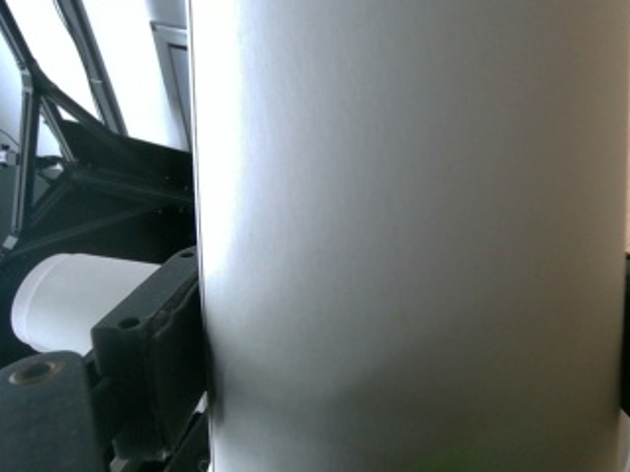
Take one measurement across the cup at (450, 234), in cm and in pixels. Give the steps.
Actual span ~ 6.4 cm
Edge pixels: (200, 236), (624, 234)
Apparent span = sqrt((624 - 200)**2 + (236 - 234)**2) = 424 px
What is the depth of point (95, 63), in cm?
163.7
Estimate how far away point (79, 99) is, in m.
1.68
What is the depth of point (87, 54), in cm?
160.2
